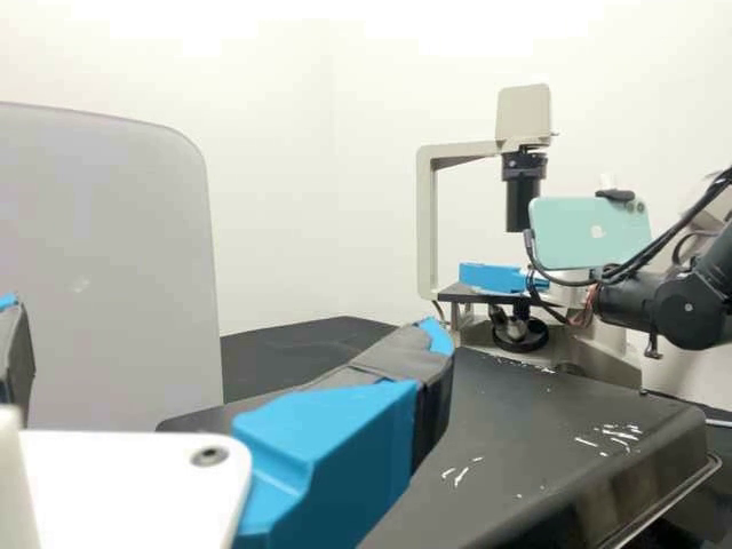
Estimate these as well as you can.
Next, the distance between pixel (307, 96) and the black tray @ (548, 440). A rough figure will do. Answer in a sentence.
It comes to 1.14 m.
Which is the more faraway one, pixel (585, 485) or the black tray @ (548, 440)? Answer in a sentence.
The farther one is the black tray @ (548, 440).
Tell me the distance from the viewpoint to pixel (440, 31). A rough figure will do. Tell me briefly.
Estimated at 1.08 m.
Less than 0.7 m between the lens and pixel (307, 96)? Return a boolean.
false
